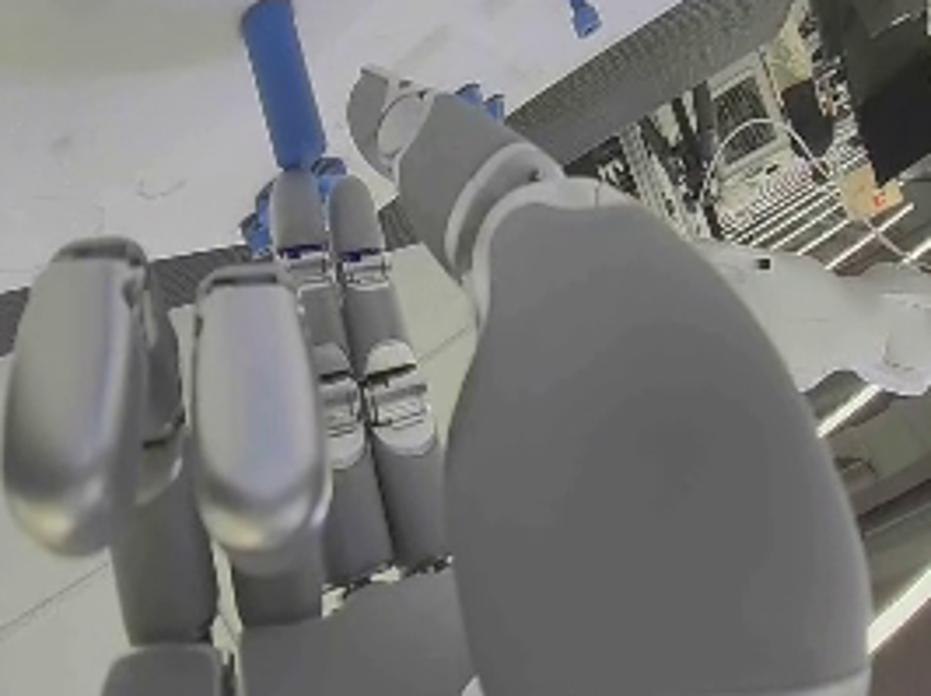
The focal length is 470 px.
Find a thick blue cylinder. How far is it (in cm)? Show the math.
Pixel: (271, 36)
Opposite edges: (263, 2), (304, 169)
Span in pixels = √((304 − 263)² + (169 − 2)²) = 172 px
True span ≈ 4.5 cm
Distance from the camera = focal length × true span / span in pixels = 470 × 4.5 / 172 = 12.3 cm
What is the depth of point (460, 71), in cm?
24.9
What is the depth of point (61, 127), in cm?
11.2
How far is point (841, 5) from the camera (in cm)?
145.2
